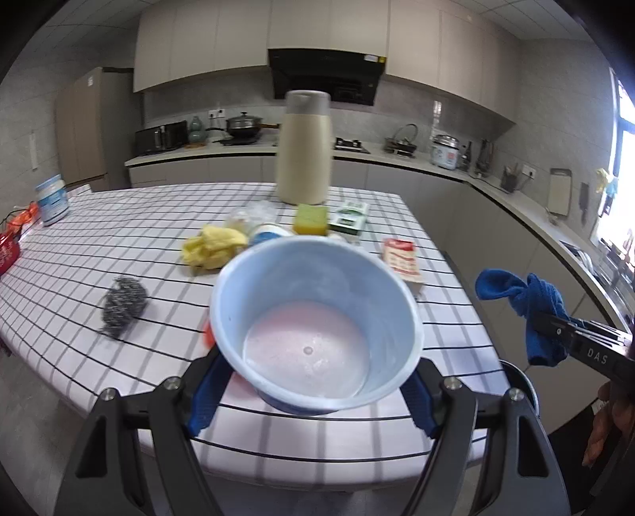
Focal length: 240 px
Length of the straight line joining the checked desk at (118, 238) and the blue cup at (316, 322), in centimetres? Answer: Around 49.1 cm
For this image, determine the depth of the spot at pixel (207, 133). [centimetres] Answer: Around 189.8 cm
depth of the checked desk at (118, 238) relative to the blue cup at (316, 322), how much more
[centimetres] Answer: Around 26.2 cm
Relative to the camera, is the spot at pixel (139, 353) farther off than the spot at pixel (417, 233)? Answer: No
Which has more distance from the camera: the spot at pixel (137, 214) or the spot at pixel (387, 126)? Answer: The spot at pixel (387, 126)
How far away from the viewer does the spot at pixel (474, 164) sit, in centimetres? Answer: Around 191.3 cm
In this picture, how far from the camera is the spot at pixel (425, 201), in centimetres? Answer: Around 172.2 cm
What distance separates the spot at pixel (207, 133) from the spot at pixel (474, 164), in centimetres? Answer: Around 269.0 cm
